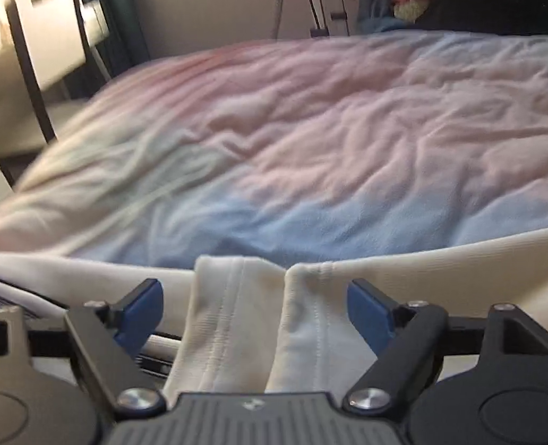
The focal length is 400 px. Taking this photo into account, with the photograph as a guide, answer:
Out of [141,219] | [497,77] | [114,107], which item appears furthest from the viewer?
[114,107]

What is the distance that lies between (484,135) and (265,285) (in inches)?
9.91

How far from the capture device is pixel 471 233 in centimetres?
23.8

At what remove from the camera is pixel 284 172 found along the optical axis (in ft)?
1.090

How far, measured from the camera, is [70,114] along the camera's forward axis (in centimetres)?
130.9

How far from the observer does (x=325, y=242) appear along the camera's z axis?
0.849 ft

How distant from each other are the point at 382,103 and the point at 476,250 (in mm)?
250

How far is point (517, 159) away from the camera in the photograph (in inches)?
11.12

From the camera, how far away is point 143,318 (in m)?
0.113

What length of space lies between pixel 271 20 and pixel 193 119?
127.2cm

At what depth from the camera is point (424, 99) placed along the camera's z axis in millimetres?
380

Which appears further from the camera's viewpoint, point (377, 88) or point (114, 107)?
point (114, 107)

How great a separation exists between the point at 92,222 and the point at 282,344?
0.765ft

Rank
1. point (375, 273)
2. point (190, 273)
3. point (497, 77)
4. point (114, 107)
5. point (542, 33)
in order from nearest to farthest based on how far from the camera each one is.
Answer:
point (375, 273), point (190, 273), point (497, 77), point (114, 107), point (542, 33)

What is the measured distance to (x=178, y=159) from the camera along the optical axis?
0.367m

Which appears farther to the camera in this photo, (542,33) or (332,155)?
(542,33)

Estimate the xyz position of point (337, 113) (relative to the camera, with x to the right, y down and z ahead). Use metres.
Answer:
(0.066, -0.111, 0.390)

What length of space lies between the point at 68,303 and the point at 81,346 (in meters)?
0.184

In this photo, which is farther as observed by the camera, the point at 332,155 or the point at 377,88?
the point at 377,88

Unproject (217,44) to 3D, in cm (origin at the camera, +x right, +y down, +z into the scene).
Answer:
(-24.0, -77.0, 158.8)

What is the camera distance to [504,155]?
0.948 ft

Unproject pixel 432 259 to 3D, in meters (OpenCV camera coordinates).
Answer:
(0.077, 0.019, 0.182)

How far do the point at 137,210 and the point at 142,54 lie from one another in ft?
5.257
